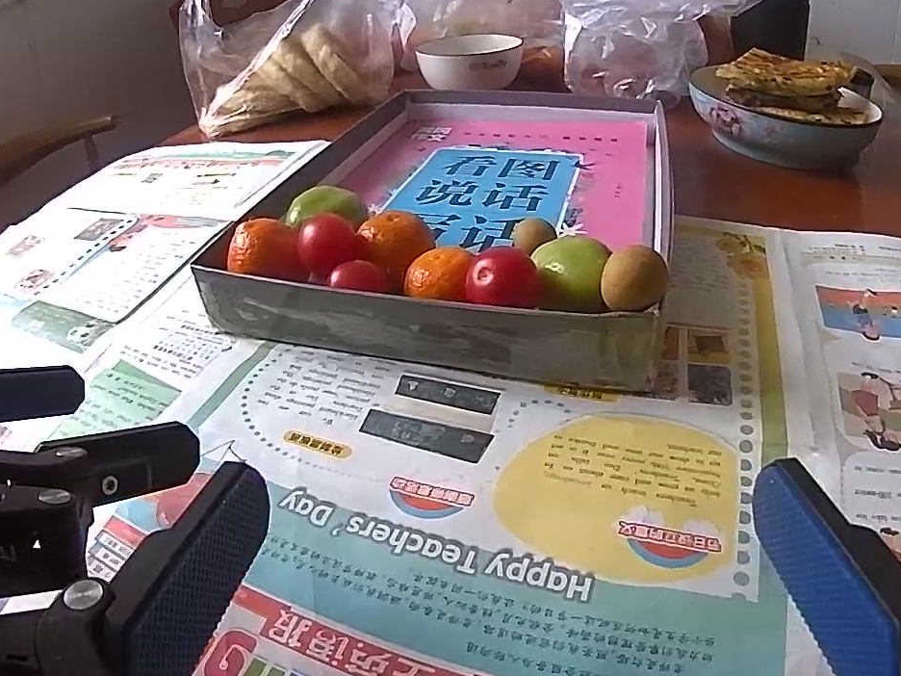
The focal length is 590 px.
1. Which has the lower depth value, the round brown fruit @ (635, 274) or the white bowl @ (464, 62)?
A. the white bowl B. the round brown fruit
B. the round brown fruit
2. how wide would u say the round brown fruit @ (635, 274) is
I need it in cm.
2.6 centimeters
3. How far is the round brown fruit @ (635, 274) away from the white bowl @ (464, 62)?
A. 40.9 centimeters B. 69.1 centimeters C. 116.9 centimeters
A. 40.9 centimeters
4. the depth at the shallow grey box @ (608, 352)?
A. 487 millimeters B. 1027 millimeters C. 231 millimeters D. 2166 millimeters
C. 231 millimeters
